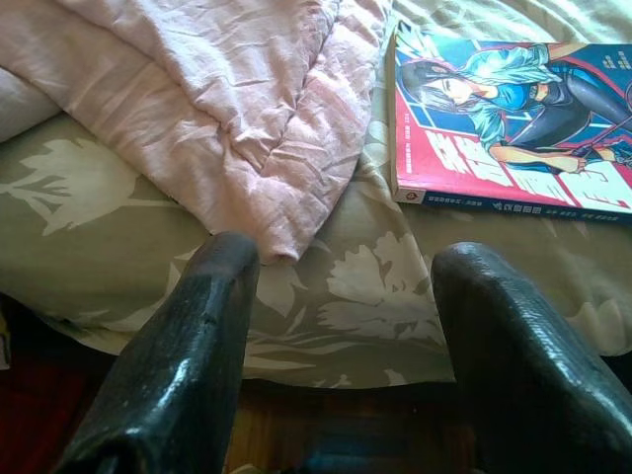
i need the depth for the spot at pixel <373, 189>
236 mm.
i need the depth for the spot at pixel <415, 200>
231 mm.
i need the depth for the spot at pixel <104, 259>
234 mm.
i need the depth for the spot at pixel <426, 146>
242 mm.
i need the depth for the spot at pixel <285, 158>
218 mm.
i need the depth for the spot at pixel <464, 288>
83 mm.
